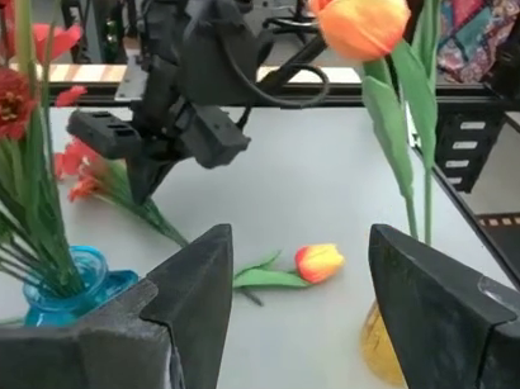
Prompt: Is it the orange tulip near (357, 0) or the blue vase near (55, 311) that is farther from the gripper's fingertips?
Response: the blue vase

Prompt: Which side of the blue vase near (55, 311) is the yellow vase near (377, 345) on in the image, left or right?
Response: right

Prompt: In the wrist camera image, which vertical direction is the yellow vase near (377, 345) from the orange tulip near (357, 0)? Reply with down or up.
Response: down

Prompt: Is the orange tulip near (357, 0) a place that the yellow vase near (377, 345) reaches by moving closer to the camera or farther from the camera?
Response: closer

